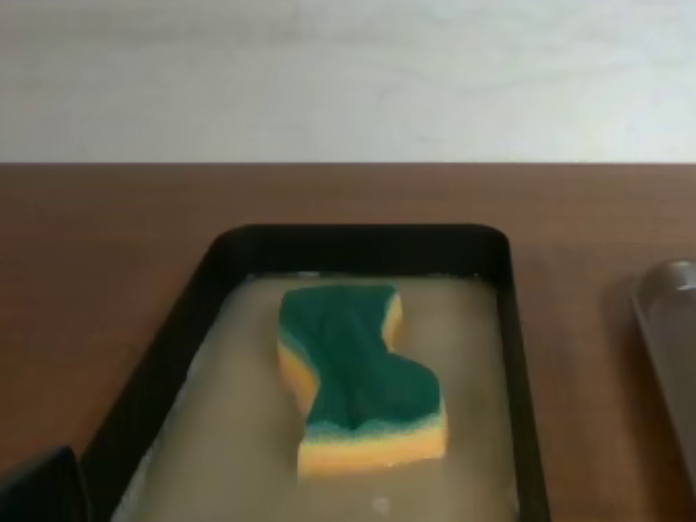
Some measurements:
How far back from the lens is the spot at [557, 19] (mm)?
537
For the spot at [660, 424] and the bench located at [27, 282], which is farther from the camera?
bench located at [27, 282]
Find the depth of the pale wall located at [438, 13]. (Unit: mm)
552
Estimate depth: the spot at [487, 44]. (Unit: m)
0.557
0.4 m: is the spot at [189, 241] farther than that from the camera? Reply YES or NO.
YES
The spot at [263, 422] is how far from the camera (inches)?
13.5
